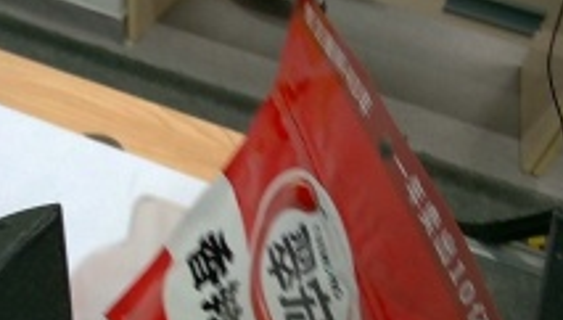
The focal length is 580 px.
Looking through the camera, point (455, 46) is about 1.95m away.
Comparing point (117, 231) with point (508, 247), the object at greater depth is point (508, 247).
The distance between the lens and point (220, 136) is 0.50m.
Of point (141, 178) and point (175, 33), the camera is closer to point (141, 178).
